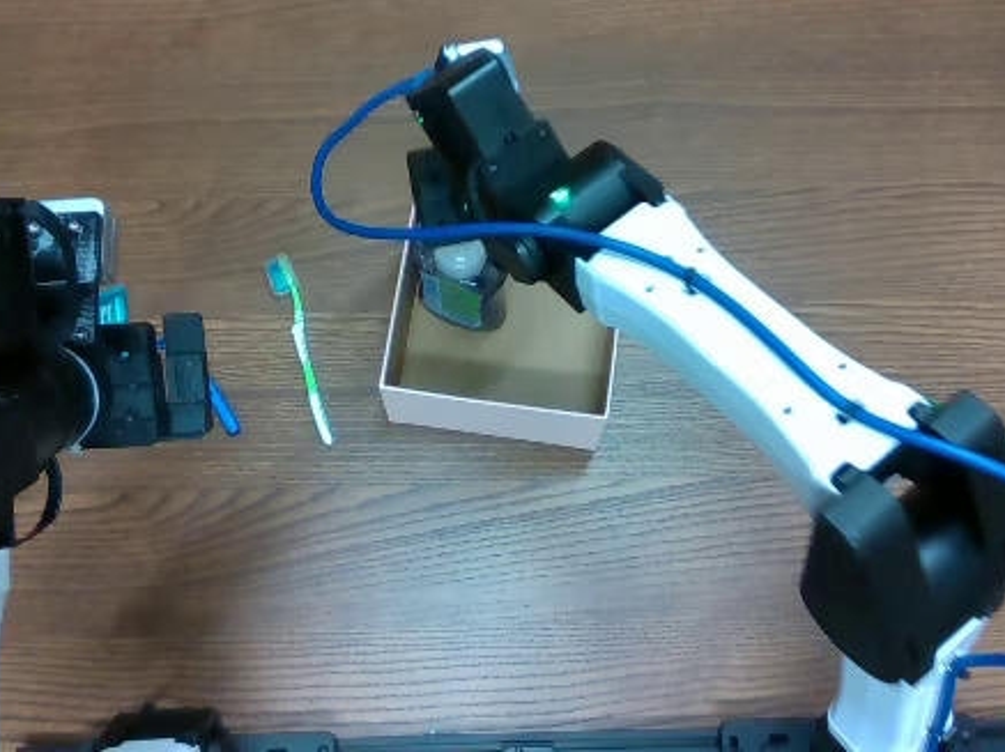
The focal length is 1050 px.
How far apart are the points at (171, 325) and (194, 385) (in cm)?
3.5
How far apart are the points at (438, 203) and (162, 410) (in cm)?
25.7
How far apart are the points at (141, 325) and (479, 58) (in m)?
0.234
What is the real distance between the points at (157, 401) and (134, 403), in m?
0.012
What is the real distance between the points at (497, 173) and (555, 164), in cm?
3.7
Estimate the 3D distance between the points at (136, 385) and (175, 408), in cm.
2.9
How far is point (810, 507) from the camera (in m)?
0.485
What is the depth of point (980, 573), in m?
0.484
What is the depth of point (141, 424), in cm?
54.6
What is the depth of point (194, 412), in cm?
56.6
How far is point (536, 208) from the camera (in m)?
0.559
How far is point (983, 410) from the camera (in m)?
0.455
